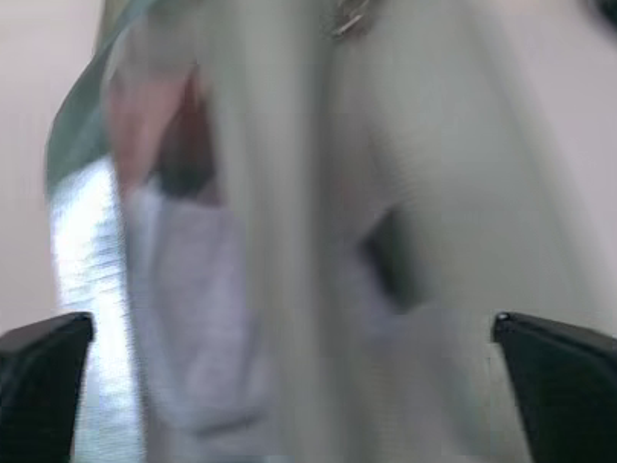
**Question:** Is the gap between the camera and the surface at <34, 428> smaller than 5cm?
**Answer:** Nope.

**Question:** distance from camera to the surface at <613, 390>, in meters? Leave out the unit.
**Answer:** 0.08

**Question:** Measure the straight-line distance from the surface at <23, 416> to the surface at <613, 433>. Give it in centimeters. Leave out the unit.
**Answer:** 7

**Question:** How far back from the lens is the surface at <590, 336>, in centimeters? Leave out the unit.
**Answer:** 9

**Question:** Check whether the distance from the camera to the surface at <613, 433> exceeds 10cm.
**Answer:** Nope.

